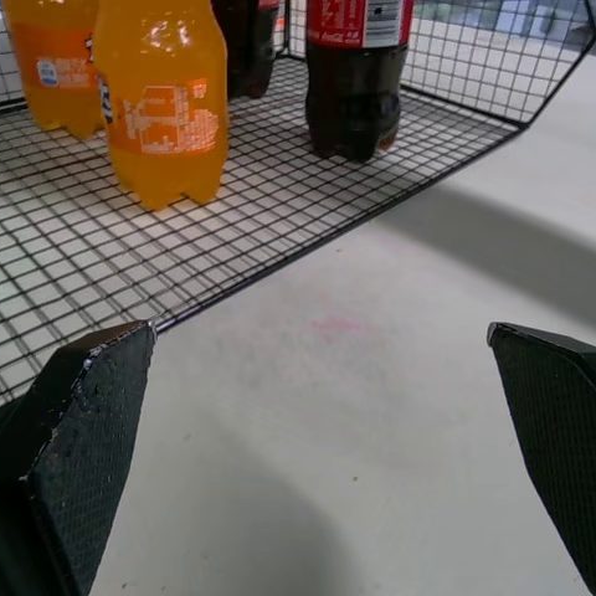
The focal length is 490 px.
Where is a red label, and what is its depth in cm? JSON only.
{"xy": [338, 24], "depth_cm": 27.5}
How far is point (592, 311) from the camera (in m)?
0.220
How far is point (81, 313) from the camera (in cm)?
20.8
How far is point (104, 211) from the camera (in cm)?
26.9
